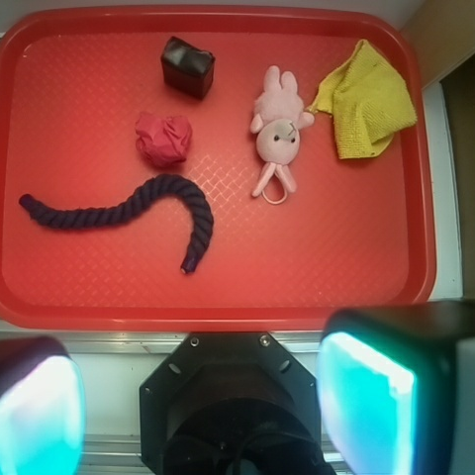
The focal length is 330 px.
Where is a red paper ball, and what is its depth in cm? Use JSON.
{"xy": [163, 137], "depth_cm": 25.0}
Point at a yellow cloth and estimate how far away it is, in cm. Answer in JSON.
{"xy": [363, 100], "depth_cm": 27.0}
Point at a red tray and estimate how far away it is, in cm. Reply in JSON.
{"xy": [201, 315], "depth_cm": 27.6}
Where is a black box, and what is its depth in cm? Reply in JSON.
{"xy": [186, 66], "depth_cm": 25.4}
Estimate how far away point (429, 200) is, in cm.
28.2
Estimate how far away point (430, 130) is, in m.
0.30
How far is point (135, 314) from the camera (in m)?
0.28
